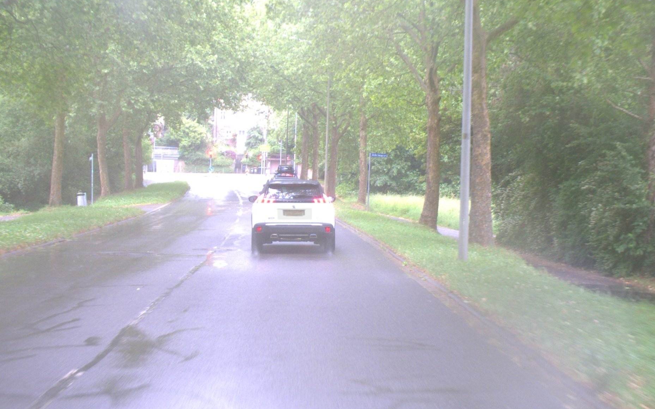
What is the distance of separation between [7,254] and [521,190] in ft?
89.8

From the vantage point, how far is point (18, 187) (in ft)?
238

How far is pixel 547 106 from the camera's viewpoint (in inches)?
1560

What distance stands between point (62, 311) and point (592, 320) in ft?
18.7

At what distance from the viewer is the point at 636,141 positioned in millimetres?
34701

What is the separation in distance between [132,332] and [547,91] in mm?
30284

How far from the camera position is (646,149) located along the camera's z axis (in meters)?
34.9

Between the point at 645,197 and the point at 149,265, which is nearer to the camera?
the point at 149,265

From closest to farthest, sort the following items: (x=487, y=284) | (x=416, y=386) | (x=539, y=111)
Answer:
(x=416, y=386) < (x=487, y=284) < (x=539, y=111)

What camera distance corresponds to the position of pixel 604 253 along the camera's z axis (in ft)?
126

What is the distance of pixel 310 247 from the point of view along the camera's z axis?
80.6ft

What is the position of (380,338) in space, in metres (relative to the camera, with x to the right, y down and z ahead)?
(0.51, 1.28, 11.64)

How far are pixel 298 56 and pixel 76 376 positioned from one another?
6173 cm

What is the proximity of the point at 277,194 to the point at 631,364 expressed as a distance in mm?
16035

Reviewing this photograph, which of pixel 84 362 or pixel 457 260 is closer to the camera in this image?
pixel 84 362

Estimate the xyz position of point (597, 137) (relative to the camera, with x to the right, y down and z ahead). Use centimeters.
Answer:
(805, -198, 3609)

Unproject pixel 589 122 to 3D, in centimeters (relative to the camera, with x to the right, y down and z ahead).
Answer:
(776, -243, 3583)

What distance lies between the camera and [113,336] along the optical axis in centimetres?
1126

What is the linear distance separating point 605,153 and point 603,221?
2.26 m

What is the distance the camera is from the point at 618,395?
27.1 ft

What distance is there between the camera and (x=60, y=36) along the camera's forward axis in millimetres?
49212

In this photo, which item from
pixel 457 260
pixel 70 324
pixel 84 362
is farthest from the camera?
pixel 457 260

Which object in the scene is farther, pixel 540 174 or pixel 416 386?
pixel 540 174
